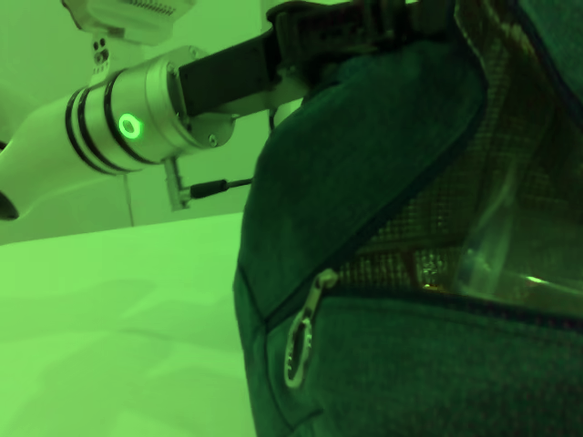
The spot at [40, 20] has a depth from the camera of 45.5 inches.
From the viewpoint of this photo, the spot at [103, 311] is 19.6 inches away.
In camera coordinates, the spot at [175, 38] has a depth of 47.5 inches.
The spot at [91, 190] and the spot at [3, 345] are 35.0 inches apart.
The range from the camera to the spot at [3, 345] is 17.7 inches.
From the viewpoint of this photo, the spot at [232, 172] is 52.4 inches away.
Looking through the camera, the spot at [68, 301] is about 20.4 inches away.
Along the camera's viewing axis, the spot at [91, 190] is 50.7 inches out.
